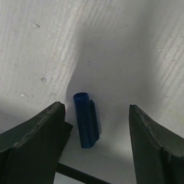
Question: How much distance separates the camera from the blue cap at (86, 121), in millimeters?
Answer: Approximately 157 mm.

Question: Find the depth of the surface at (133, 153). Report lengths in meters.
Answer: Depth: 0.120 m.

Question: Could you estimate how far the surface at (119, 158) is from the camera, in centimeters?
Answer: It's about 17.5 cm away.

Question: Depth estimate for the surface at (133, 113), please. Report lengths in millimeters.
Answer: Looks like 120 mm.

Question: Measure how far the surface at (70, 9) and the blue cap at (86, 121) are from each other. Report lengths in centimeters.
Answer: Best guess: 7.7 cm.

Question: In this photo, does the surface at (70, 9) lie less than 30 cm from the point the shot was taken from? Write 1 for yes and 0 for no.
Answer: 1

